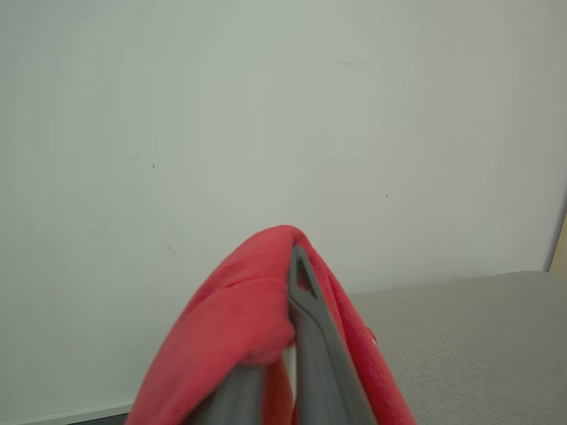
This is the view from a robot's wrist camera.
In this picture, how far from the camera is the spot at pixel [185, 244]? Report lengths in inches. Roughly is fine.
I'd estimate 23 in.

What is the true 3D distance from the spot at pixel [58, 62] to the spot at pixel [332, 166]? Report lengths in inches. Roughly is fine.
Around 21 in.

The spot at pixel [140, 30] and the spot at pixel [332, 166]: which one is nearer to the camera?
The spot at pixel [140, 30], it seems.

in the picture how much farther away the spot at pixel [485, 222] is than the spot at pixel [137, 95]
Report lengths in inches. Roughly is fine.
Estimated 15 in.

